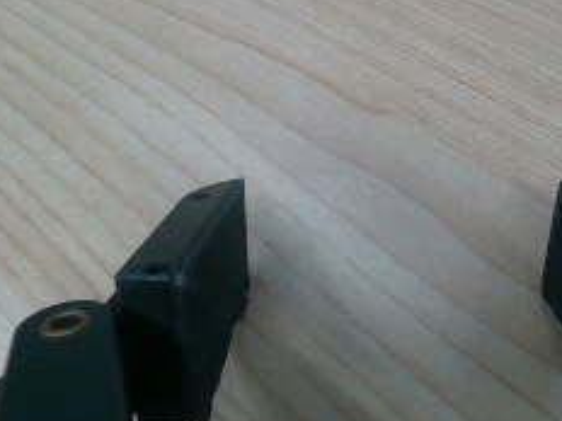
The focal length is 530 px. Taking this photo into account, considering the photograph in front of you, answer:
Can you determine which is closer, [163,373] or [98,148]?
[163,373]

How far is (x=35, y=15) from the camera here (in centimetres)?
15.4

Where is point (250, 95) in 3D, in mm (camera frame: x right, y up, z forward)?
(-7, 29, 132)

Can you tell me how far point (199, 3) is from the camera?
5.92 inches

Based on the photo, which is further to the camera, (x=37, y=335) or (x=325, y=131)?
(x=325, y=131)

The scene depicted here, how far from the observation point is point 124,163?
0.126 m

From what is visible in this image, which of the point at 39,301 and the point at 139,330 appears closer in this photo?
the point at 139,330

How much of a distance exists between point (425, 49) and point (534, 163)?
0.042 m

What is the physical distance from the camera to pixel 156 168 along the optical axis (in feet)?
0.410

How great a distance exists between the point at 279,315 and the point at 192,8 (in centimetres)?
9.3

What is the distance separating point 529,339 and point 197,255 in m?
0.066

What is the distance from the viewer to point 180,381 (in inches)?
2.72

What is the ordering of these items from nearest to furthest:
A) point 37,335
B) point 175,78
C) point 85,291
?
1. point 37,335
2. point 85,291
3. point 175,78

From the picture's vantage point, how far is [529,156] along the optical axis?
0.115 m

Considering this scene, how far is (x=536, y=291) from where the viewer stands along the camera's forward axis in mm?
100

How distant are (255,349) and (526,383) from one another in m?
0.051

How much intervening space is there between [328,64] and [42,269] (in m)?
0.081

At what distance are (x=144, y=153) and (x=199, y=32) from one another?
40 millimetres

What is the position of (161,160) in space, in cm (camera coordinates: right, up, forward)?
(-2.7, 1.2, 12.6)

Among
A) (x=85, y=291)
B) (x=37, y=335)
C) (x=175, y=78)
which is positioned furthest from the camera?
(x=175, y=78)

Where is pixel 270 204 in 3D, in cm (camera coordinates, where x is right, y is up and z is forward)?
(-0.2, 0.1, 11.7)

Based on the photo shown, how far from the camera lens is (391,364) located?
98 mm

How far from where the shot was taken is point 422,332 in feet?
0.327
